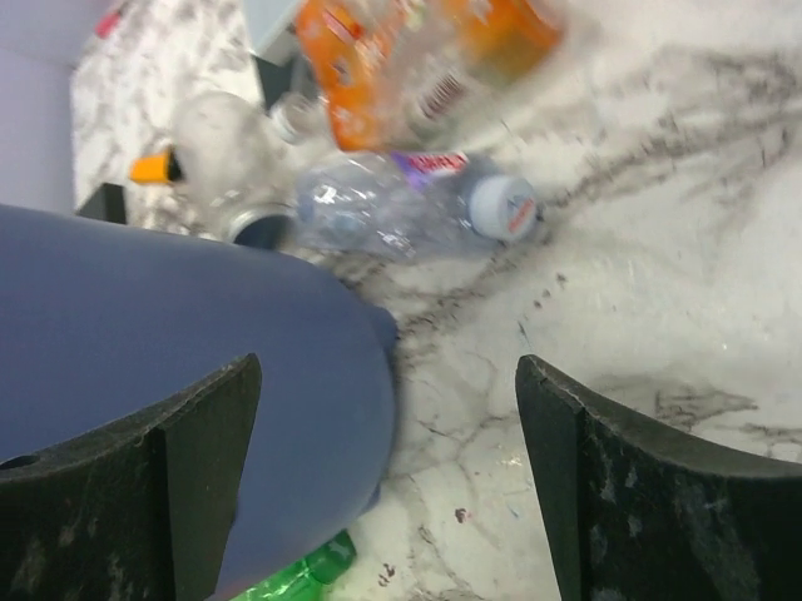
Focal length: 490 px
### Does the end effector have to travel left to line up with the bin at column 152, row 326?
Yes.

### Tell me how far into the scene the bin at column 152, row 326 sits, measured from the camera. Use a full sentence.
In camera coordinates, the bin at column 152, row 326 has a depth of 7.6in.

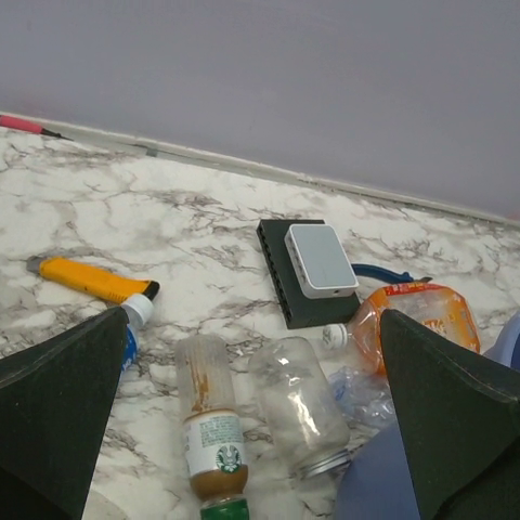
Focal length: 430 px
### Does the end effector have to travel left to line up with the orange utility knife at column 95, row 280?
Yes.

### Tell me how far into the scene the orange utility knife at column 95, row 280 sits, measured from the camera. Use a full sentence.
In camera coordinates, the orange utility knife at column 95, row 280 has a depth of 18.1in.

